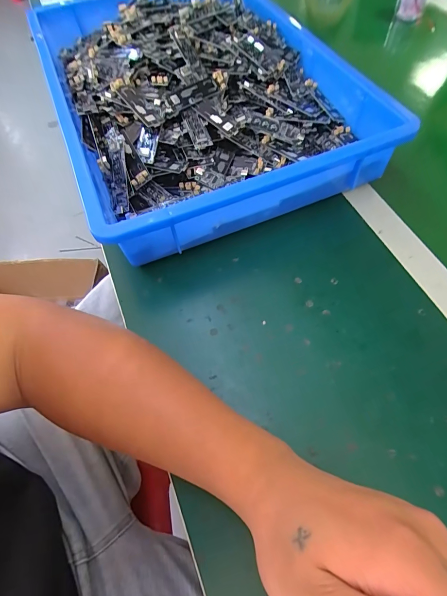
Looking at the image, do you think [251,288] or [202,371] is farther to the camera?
[251,288]

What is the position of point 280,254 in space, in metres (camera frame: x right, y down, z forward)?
(0.066, -0.049, 0.369)

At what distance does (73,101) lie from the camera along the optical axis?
47.1 cm

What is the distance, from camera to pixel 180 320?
33.9cm

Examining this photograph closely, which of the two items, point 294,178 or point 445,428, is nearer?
point 445,428

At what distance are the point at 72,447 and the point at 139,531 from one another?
5.21 inches

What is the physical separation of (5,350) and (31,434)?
193 mm

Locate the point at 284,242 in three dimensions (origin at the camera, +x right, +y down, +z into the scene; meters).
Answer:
(0.073, -0.065, 0.379)

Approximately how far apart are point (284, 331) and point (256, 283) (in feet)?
0.212

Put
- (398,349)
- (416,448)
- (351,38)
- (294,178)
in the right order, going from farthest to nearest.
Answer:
(351,38) → (294,178) → (398,349) → (416,448)

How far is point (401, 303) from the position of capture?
322mm

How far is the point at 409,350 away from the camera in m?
0.296

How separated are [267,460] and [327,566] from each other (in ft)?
0.226

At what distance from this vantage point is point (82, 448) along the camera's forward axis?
0.401 m

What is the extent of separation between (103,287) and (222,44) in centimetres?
40.9

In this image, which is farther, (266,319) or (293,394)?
(266,319)

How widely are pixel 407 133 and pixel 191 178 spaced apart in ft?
0.821

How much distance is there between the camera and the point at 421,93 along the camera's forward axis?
2.995 ft

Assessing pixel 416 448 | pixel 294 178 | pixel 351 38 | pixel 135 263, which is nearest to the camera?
pixel 416 448

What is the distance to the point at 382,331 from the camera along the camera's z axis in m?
0.309

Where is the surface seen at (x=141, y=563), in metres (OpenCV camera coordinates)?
(-0.094, 0.307, 0.365)

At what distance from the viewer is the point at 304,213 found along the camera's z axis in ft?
1.302

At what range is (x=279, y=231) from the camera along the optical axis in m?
0.387
